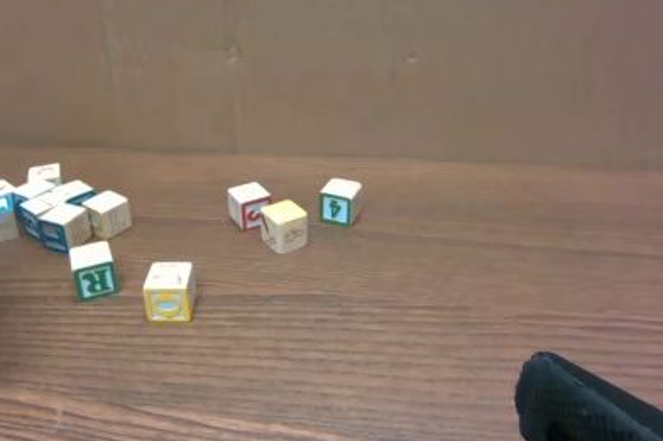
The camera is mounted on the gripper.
The estimated depth of the white cube @ [109, 205] from the camera is 19.1 in.
From the image, the width of the white cube @ [109, 205] is estimated at 1.4 in.
